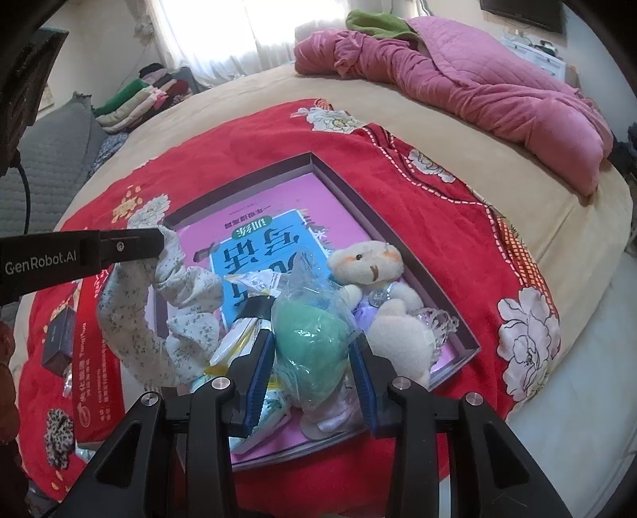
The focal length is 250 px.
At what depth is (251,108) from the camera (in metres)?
0.63

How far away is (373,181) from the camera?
281 mm

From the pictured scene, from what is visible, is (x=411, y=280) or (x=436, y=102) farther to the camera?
(x=436, y=102)

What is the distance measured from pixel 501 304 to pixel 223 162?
473 millimetres

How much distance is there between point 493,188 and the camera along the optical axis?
0.26 meters

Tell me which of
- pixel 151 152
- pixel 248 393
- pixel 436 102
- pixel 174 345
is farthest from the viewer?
pixel 151 152

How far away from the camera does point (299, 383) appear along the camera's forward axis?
4.38 inches

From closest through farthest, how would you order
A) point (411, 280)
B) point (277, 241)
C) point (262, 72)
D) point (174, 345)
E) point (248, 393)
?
point (248, 393), point (174, 345), point (411, 280), point (277, 241), point (262, 72)

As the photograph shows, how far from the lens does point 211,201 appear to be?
0.30 meters

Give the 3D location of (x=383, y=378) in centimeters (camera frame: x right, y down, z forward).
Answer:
(2.5, 3.8, 8.1)

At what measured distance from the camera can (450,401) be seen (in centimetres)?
6.7

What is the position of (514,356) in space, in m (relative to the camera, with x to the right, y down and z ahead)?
(0.166, 0.069, 0.143)

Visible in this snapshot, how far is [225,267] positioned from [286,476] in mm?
207

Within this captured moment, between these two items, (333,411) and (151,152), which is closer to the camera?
(333,411)

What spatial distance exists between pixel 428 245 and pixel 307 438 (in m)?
0.19

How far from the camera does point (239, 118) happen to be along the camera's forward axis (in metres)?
0.53

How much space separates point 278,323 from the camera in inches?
4.72

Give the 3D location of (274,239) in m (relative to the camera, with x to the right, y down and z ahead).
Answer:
(-0.042, -0.036, 0.260)

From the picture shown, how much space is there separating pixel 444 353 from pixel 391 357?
0.07 meters

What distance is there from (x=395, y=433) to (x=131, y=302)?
6.01 inches

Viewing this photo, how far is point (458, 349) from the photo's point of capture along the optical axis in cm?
15.4

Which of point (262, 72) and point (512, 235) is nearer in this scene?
point (512, 235)

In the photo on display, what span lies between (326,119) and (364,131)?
10.6 cm
